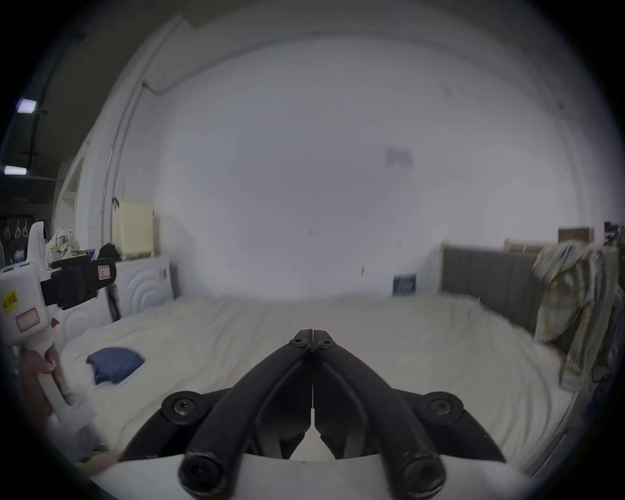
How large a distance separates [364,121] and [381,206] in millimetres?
693

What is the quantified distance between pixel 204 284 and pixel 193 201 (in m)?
0.716

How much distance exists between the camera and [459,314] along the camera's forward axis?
63.7 cm

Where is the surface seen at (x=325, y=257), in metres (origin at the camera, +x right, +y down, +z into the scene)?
(0.088, 0.050, 1.255)

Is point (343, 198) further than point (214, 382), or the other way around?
point (343, 198)

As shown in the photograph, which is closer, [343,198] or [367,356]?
[367,356]

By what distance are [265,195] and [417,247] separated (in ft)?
3.801

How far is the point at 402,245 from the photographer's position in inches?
47.03

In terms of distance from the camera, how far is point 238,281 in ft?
4.377

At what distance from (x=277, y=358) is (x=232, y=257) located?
1.391 m

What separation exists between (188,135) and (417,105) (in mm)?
2151

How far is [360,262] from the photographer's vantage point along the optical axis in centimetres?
123.1

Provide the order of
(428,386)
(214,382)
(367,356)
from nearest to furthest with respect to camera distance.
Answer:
(428,386)
(214,382)
(367,356)

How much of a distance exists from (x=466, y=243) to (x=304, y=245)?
127.8 centimetres

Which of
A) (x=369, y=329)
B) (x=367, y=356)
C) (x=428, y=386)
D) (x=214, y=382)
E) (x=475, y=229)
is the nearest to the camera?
(x=428, y=386)

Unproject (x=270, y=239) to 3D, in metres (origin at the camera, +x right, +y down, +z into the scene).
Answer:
(-0.302, -0.075, 1.292)

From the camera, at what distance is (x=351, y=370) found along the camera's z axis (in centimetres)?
6.7

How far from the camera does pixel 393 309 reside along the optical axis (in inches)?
35.40

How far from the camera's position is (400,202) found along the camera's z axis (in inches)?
46.49

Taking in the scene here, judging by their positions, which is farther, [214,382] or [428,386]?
[214,382]

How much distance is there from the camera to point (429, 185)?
3.758 feet

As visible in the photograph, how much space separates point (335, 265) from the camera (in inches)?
49.21

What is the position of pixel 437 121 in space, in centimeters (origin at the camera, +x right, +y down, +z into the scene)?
(106.7, -109.4, 108.3)
